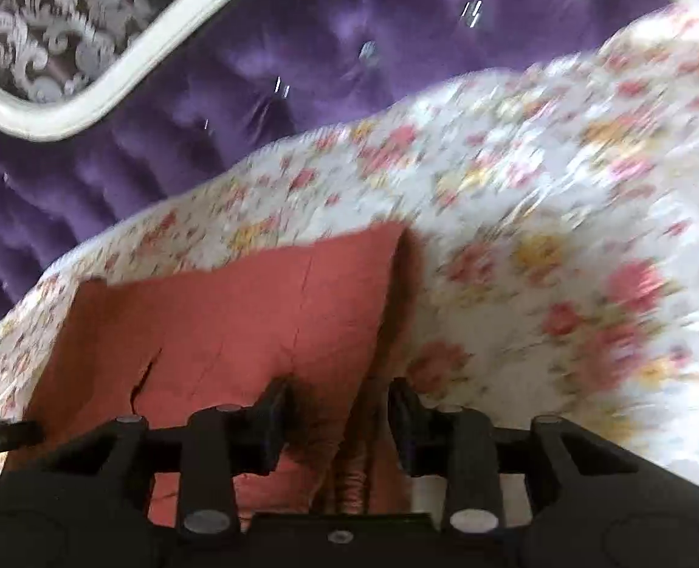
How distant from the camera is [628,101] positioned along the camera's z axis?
0.750 feet

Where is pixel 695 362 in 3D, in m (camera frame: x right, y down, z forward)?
(0.119, 0.027, 0.122)

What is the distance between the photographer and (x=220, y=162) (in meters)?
0.456

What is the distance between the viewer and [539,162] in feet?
0.758

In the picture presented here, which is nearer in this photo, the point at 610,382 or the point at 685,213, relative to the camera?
the point at 610,382

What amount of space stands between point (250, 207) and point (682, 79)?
1.105 feet

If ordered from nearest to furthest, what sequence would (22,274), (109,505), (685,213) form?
(109,505)
(685,213)
(22,274)

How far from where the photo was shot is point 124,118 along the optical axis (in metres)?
0.463

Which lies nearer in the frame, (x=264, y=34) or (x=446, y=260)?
(x=446, y=260)

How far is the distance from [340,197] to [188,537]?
267mm

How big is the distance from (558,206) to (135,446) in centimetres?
20.2

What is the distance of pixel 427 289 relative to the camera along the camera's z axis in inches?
8.19

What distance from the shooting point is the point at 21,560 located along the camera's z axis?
3.9 cm

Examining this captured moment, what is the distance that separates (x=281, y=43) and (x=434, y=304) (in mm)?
297

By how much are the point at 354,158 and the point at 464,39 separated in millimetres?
145

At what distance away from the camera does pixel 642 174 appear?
0.187 meters

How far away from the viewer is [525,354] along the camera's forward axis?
0.162 m

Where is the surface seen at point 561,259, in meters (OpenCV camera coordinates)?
(0.091, -0.010, 0.181)

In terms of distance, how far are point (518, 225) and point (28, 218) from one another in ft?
2.194

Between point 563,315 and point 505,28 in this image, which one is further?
point 505,28

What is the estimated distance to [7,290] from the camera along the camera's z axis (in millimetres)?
620

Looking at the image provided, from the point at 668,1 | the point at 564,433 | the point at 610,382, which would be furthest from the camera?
the point at 668,1

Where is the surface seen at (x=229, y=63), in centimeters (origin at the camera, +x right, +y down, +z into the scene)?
(-11.4, -21.1, 38.9)
